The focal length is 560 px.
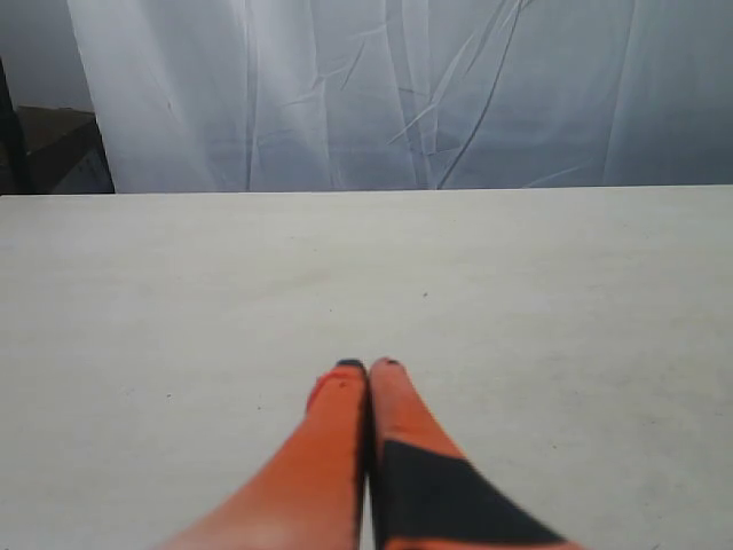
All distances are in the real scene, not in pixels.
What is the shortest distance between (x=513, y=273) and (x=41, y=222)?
508 millimetres

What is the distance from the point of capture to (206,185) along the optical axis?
2.674 feet

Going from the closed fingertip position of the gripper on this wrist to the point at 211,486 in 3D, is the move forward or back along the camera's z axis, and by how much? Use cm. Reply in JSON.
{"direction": "forward", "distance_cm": 20.9}

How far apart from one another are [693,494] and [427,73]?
587mm

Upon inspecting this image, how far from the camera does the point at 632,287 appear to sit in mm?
509

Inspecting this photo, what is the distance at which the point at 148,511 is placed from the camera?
315 millimetres

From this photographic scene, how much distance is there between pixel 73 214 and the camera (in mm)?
645

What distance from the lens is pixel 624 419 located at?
1.218 ft

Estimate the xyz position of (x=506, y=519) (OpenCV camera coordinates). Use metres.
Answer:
(0.017, 0.032, 0.066)

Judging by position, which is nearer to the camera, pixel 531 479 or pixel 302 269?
pixel 531 479

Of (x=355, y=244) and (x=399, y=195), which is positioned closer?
(x=355, y=244)

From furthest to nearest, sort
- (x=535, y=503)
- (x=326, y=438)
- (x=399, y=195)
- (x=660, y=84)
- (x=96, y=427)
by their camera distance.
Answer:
(x=660, y=84)
(x=399, y=195)
(x=96, y=427)
(x=535, y=503)
(x=326, y=438)

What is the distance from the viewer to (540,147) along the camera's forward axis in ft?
2.67

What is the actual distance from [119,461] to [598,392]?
12.41 inches

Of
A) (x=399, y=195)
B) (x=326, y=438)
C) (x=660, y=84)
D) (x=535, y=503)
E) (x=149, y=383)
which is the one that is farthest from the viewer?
(x=660, y=84)

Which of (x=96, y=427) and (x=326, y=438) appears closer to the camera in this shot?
(x=326, y=438)

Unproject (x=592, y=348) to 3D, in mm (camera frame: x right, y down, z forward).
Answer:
(174, 76, 434)

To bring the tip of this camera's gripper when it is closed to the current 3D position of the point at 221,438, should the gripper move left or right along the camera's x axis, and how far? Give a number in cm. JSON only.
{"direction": "left", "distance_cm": 9.2}

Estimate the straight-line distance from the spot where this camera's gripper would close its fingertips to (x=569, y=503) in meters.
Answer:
0.25

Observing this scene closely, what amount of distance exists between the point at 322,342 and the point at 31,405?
20.3 centimetres

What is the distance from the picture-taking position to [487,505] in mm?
69

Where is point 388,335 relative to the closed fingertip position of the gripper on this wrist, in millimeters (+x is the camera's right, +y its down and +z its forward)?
(17, 36, 330)

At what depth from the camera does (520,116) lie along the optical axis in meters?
0.79

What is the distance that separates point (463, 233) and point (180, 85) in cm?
42.8

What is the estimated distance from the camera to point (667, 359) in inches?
16.66

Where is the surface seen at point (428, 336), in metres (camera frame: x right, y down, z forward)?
(0.051, 0.069, 0.448)

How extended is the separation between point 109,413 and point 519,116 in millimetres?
637
